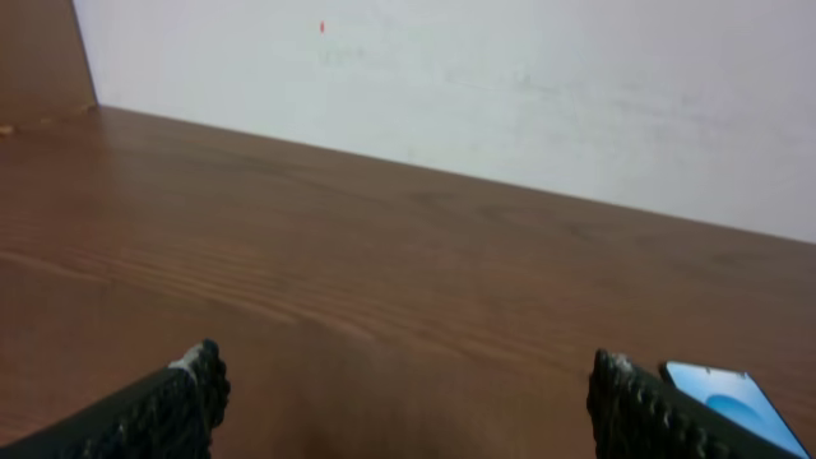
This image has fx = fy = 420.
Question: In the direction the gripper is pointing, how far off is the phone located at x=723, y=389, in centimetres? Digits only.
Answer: 16.0

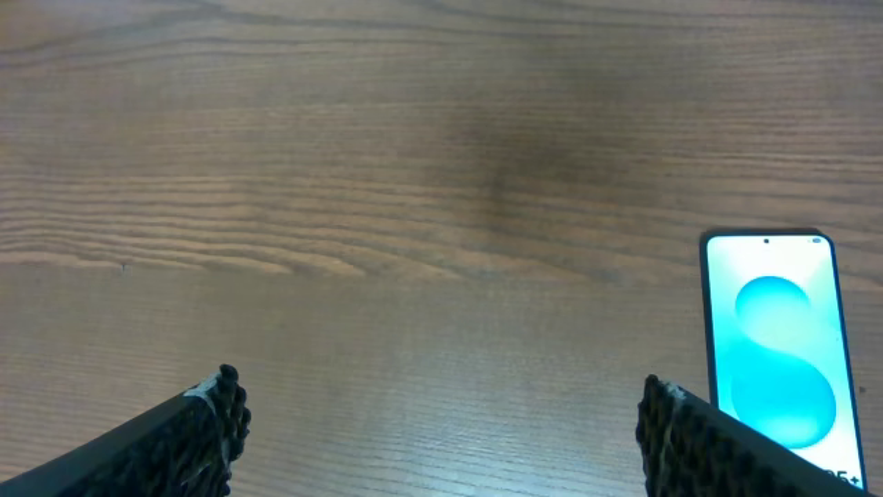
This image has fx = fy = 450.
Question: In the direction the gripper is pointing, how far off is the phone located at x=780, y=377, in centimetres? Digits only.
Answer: 13.6

